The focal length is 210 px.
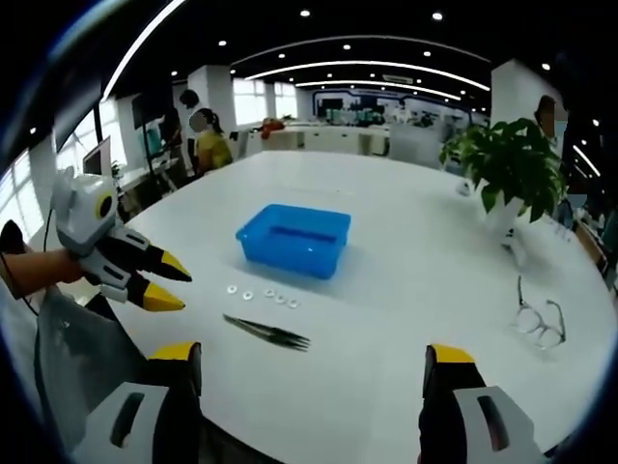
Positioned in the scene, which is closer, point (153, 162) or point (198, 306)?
point (198, 306)

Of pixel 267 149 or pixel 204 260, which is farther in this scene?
pixel 267 149

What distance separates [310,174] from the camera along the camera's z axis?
72.0 cm

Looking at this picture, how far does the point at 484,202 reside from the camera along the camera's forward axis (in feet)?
1.176

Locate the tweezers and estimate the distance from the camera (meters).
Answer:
(268, 333), 0.233 meters

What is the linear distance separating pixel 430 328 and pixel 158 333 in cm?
38.0

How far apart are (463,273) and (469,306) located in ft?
0.265

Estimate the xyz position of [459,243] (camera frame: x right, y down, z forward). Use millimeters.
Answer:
(328, -10, 367)

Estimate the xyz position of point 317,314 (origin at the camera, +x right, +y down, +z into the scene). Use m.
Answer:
(0.008, 0.087, 0.256)

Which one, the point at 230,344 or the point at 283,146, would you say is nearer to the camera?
the point at 230,344

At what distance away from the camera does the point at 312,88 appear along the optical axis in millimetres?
4436

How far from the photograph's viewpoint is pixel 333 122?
4679 mm

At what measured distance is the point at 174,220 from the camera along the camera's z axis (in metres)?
0.491

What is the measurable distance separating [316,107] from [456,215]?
5.659m

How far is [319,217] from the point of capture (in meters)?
0.372

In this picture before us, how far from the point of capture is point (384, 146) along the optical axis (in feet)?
13.464

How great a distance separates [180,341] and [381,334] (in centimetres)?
26.5

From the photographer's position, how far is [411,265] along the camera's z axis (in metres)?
0.322
